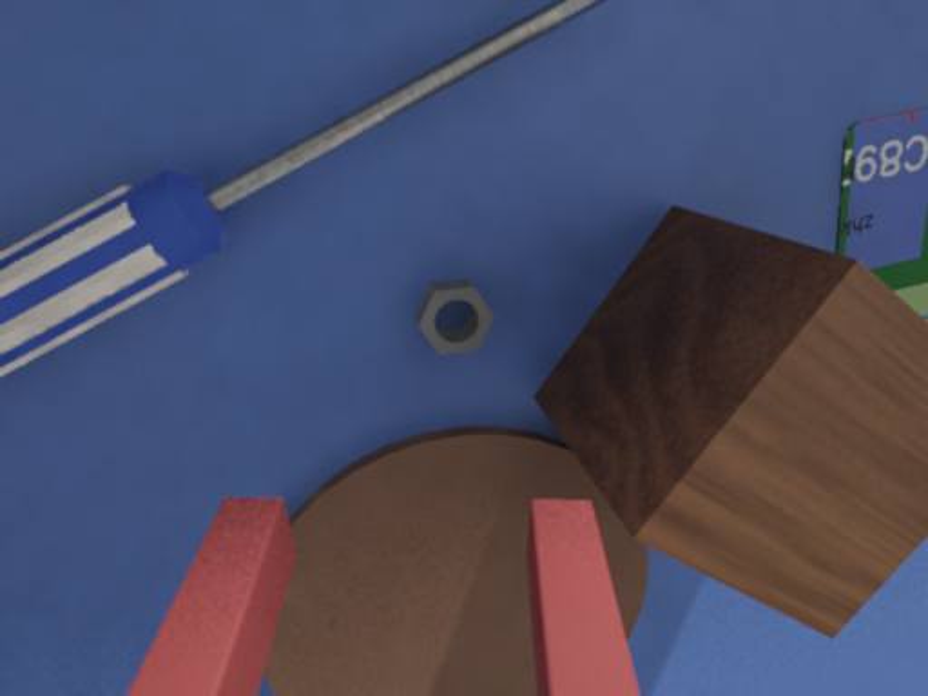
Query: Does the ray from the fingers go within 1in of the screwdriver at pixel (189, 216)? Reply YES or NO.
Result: NO.
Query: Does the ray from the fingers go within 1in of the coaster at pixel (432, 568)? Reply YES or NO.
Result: NO.
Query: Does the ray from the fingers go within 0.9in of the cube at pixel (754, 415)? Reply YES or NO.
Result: NO.
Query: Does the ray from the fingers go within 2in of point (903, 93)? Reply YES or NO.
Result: NO.
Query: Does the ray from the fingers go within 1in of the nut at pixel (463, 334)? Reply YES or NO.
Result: YES.
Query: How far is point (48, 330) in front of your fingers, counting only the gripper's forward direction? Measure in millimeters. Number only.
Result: 19
